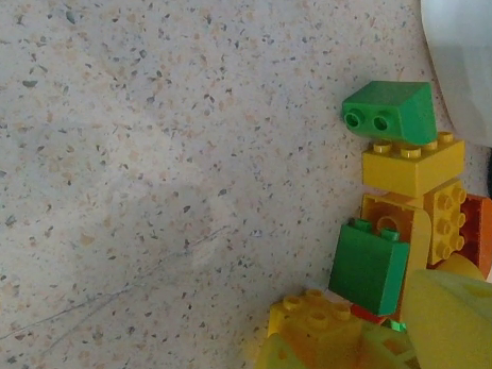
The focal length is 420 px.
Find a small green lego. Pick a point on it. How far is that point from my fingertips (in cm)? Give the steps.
Where the fingertips would meet: at (198, 289), depth ≈ 9.3 cm
Small green lego: at (388, 111), depth ≈ 19.5 cm
Ahead = object depth - fingertip depth = 19.5 - 9.3 = 10.2 cm
Right of the fingertips ≈ 9.1 cm
Down from the fingertips ≈ -4.7 cm
Total distance = sqrt(ahead^2 + right^2 + down^2) = sqrt(10.2^2 + 9.1^2 + (-4.7)^2) = 14.5 cm
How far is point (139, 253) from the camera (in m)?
0.164
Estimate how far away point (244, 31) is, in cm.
17.6
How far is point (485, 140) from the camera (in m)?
0.257
